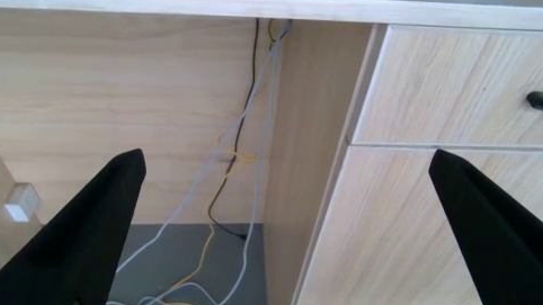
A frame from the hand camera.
### Please report the distance between the lens and the surface at (159, 235). In cm, please.
Roughly 122.8 centimetres.

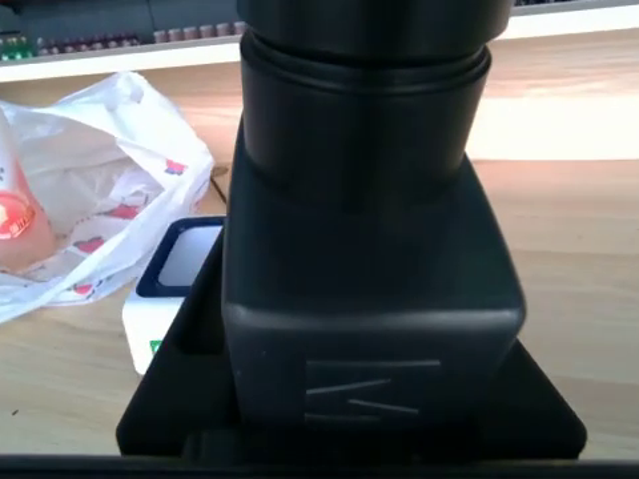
### Please report the distance between the lens and the surface at (48, 254). In cm, please.
Roughly 46.7 centimetres.

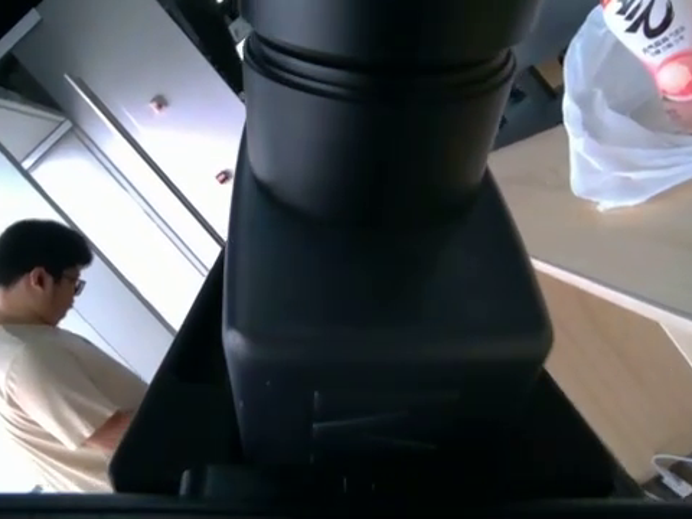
### Please report the distance between the lens and the surface at (601, 65). In cm, please.
Roughly 59.8 centimetres.

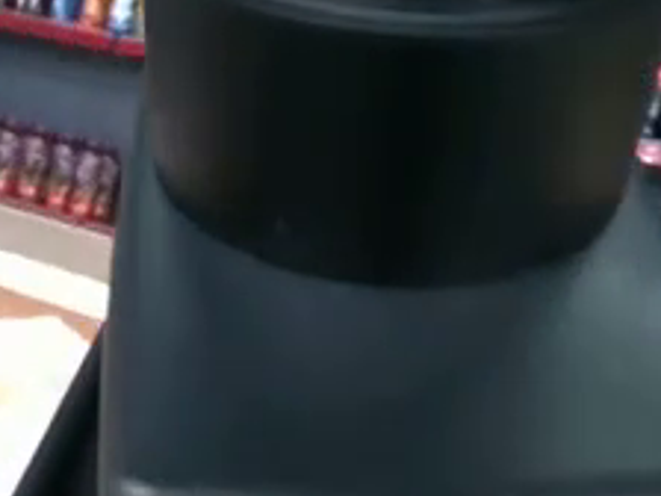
### Please report the distance between the lens and the surface at (7, 90). In cm, please.
Roughly 213.3 centimetres.

